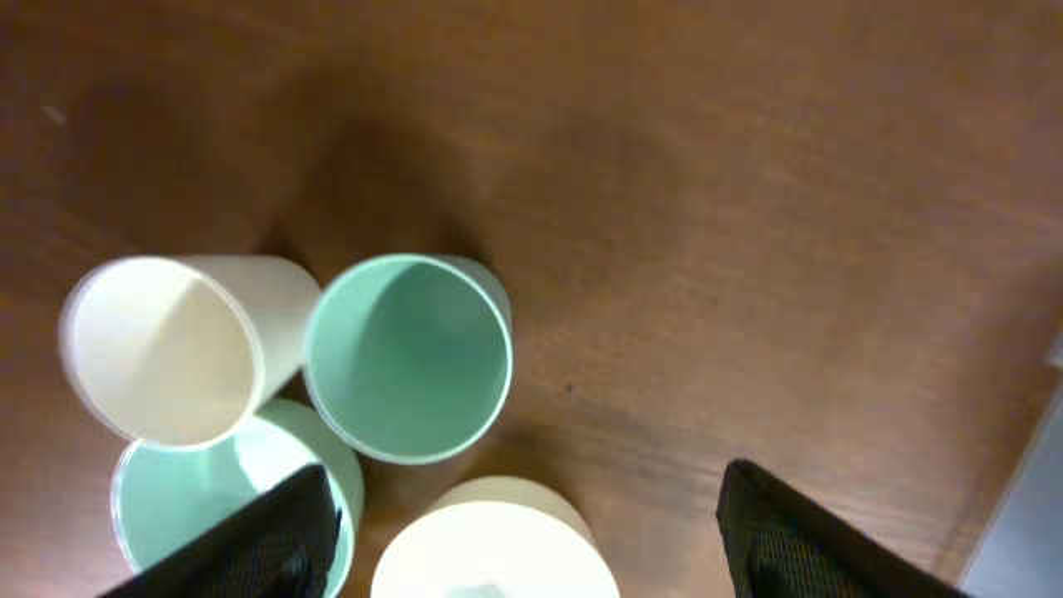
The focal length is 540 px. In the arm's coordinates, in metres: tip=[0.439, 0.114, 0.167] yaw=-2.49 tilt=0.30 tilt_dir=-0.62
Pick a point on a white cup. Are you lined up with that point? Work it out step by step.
White cup: at (183, 326)
Spot straight below the gripper: (564, 307)
Gap right in the picture ≈ -0.163 m
Gap up in the picture ≈ -0.005 m
Picture right, in the arm's axes = (cos(yaw), sin(yaw)) = (cos(-2.49), sin(-2.49)) = (-0.795, -0.606)
Picture up, in the arm's axes = (-sin(yaw), cos(yaw)) = (0.606, -0.795)
Move = gap right × picture right + gap up × picture up = -0.163 × (-0.795, -0.606) + (-0.005) × (0.606, -0.795) = (0.127, 0.103) m
Target = tip + move = (0.439, 0.114) + (0.127, 0.103) = (0.566, 0.217) m
Distance to move = √(0.127² + 0.103²) = 0.164 m
Lined up (within 0.02 m)? 0.164 ≥ 0.02, so no
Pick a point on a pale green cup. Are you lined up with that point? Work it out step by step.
Pale green cup: at (178, 489)
Spot straight below the gripper: (564, 307)
Gap right in the picture ≈ -0.204 m
Gap up in the picture ≈ -0.103 m
Picture right, in the arm's axes = (cos(yaw), sin(yaw)) = (cos(-2.49), sin(-2.49)) = (-0.795, -0.606)
Picture up, in the arm's axes = (-sin(yaw), cos(yaw)) = (0.606, -0.795)
Move = gap right × picture right + gap up × picture up = -0.204 × (-0.795, -0.606) + (-0.103) × (0.606, -0.795) = (0.100, 0.206) m
Target = tip + move = (0.439, 0.114) + (0.100, 0.206) = (0.539, 0.320) m
Distance to move = √(0.100² + 0.206²) = 0.229 m
Lined up (within 0.02 m)? 0.229 ≥ 0.02, so no
